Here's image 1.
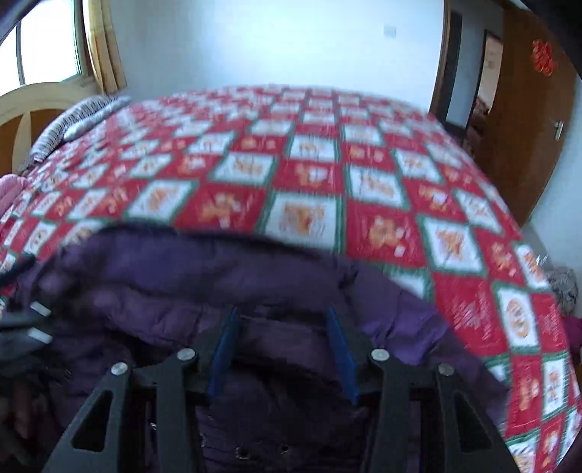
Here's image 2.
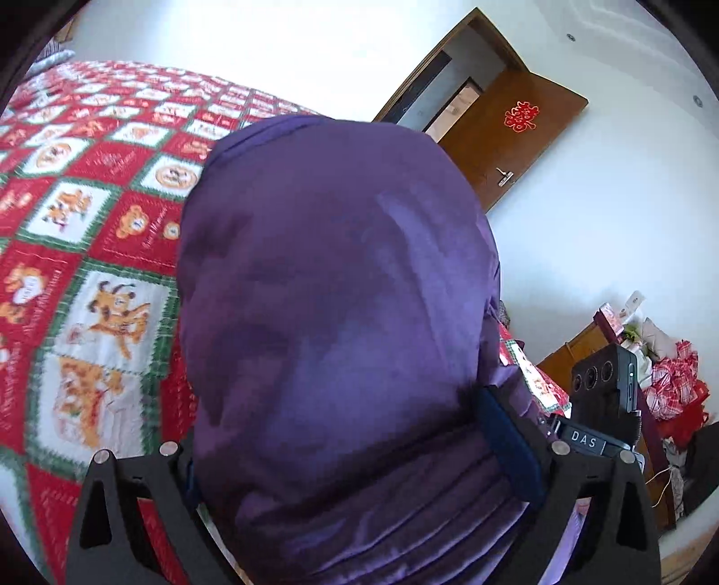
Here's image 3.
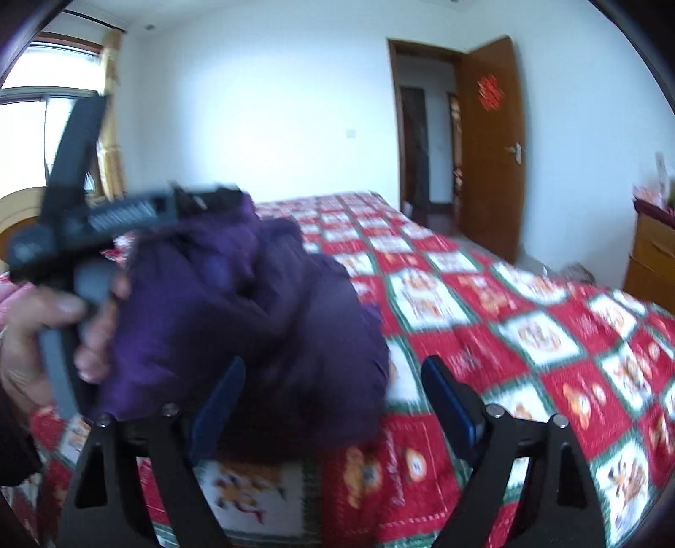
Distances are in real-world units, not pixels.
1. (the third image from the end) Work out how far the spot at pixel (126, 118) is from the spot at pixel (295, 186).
89.9 cm
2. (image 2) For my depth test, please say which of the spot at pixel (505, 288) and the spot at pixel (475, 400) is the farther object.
the spot at pixel (505, 288)
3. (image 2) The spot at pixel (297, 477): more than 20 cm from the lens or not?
no
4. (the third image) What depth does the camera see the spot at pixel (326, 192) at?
218.4 cm
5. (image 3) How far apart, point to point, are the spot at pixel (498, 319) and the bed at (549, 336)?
6.6 cm
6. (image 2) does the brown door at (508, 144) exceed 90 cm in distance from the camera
yes
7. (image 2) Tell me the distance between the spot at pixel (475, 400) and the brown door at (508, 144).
237.3 cm
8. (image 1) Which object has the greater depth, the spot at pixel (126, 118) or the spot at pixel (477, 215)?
the spot at pixel (126, 118)
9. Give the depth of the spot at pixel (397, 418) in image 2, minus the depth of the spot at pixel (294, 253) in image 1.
-9.0 cm
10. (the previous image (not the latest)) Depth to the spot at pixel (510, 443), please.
7.6 cm
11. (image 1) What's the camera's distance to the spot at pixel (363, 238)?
23.5 cm
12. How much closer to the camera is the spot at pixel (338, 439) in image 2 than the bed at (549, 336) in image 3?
11.2 cm
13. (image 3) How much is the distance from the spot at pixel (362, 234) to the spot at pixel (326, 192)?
176.6 cm
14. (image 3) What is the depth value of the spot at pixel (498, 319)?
24.1 cm
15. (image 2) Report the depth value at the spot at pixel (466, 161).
204.1 cm
